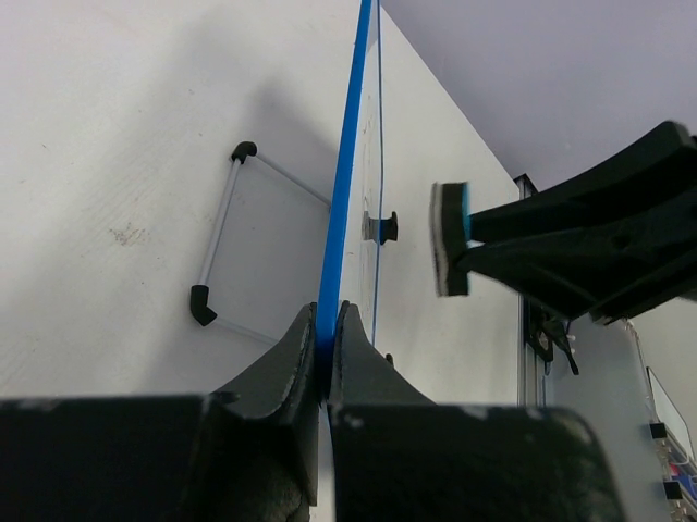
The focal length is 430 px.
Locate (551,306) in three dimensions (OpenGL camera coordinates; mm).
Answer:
(124, -24, -256)

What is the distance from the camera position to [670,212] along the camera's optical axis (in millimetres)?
200

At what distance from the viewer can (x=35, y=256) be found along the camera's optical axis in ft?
0.702

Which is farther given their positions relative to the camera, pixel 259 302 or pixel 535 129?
pixel 535 129

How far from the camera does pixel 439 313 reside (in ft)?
1.517

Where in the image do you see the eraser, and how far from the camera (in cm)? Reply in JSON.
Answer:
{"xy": [449, 237], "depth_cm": 23.5}

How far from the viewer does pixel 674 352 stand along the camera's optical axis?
1149mm

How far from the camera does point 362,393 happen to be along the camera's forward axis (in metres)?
0.075

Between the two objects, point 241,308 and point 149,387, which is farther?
point 241,308

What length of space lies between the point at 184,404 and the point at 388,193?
458mm

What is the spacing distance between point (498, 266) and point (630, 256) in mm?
64

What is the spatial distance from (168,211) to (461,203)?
7.20 inches

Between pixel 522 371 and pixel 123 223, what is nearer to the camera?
pixel 123 223

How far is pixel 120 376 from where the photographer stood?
22.2 cm

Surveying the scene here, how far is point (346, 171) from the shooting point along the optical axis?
147 mm

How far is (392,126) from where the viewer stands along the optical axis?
0.545m

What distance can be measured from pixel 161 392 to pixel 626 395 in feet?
3.017

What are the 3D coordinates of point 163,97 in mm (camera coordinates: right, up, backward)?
(-132, 122, -307)
